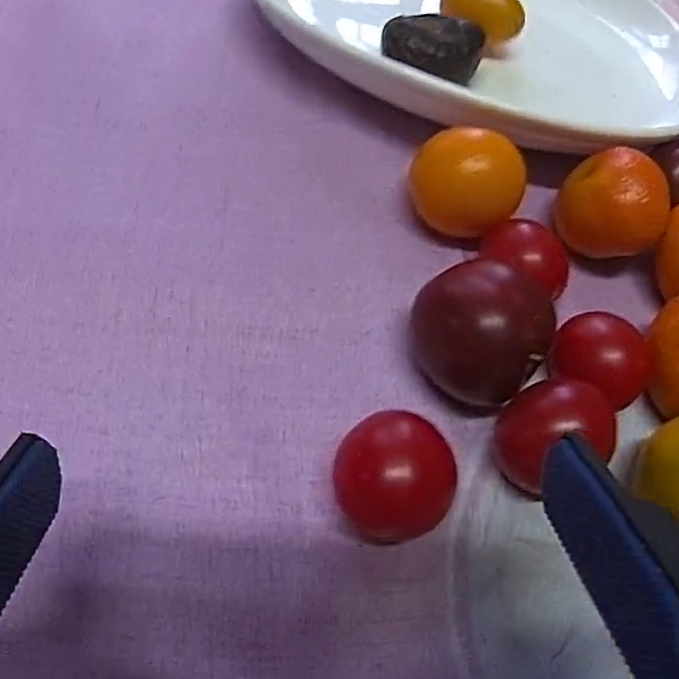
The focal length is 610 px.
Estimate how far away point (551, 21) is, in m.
0.32
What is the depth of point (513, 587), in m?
0.13
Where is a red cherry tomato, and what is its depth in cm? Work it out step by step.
Location: (394, 469)
Endpoints: (342, 509), (447, 443)
Apparent span = √((447 - 342)² + (509 - 443)²) = 124 px
Actual span ≈ 2.8 cm
Distance = focal length × actual span / apparent span = 610 × 2.8 / 124 = 13.8 cm
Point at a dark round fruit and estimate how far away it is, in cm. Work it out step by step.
Location: (482, 325)
Endpoints: (439, 387), (517, 270)
Apparent span = √((517 - 439)² + (387 - 270)²) = 141 px
Actual span ≈ 3.7 cm
Distance = focal length × actual span / apparent span = 610 × 3.7 / 141 = 16.0 cm
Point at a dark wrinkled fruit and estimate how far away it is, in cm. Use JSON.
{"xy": [443, 48], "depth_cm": 23.3}
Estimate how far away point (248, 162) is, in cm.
21.8
